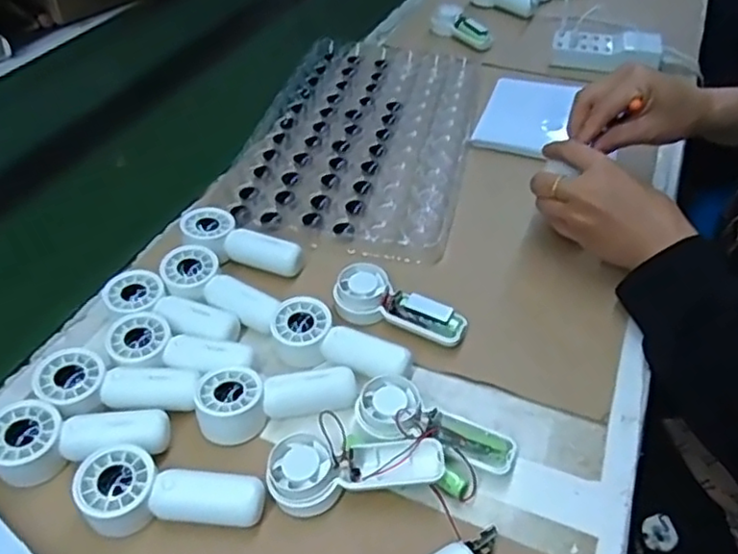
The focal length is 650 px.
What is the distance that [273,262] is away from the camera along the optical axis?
0.56m

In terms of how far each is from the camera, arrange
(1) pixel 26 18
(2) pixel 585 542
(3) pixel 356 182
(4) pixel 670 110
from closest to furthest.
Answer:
(2) pixel 585 542 < (4) pixel 670 110 < (3) pixel 356 182 < (1) pixel 26 18

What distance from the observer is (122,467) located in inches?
15.63

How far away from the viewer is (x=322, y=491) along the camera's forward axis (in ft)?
1.31

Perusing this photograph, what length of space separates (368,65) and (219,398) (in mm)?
538

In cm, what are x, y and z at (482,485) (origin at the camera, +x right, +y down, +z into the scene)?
(7.5, 13.8, 42.8)

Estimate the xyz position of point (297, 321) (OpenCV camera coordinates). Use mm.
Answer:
(-55, 34, 494)

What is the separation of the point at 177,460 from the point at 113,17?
0.84 metres

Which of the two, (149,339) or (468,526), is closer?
(468,526)

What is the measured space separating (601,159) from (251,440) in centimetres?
35.1

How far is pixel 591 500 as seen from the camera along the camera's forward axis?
0.42 metres

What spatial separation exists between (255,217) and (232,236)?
5.1cm

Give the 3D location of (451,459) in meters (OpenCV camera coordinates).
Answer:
(0.054, 0.119, 0.422)

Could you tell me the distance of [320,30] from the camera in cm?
166.2

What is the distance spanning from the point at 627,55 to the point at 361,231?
46.2 centimetres

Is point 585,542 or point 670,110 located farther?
point 670,110

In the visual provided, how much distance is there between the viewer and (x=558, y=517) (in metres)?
0.41

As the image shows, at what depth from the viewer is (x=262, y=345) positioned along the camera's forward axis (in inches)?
20.12

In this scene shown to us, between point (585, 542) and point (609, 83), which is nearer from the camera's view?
point (585, 542)

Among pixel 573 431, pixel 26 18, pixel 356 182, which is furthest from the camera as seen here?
pixel 26 18

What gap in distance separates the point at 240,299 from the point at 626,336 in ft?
1.01

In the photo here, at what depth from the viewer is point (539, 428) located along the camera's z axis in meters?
0.46

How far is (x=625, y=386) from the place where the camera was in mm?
481
